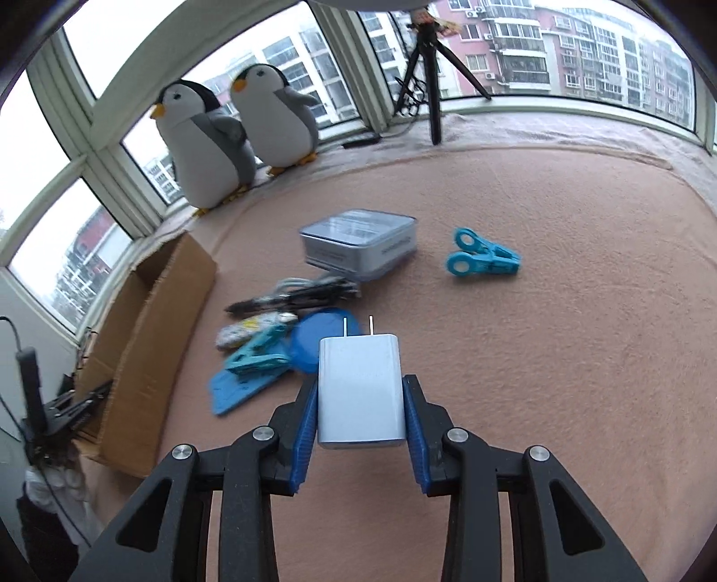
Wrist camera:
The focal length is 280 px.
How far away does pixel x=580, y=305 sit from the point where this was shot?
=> Pixel x=580, y=305 appears at a camera distance of 13.7 centimetres.
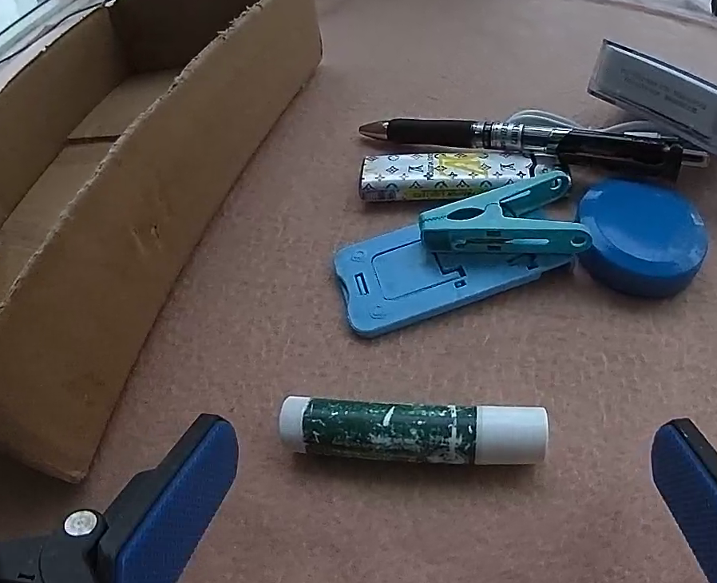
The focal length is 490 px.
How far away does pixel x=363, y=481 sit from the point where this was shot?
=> Pixel x=363, y=481 appears at a camera distance of 12.9 centimetres.
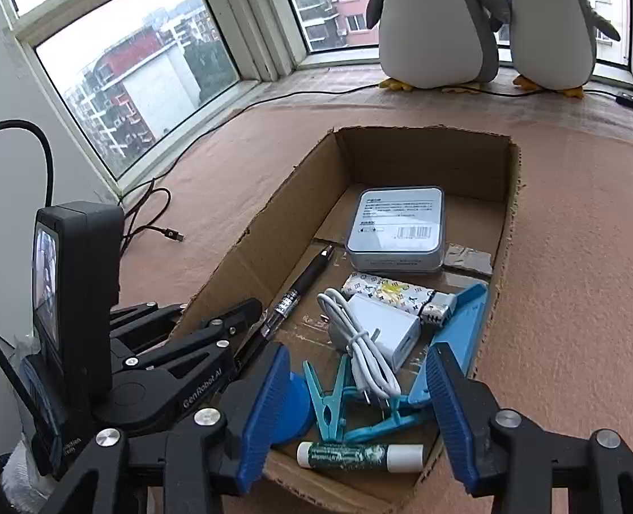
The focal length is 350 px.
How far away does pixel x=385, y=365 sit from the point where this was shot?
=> Pixel x=385, y=365 appears at a camera distance of 18.0 centimetres.
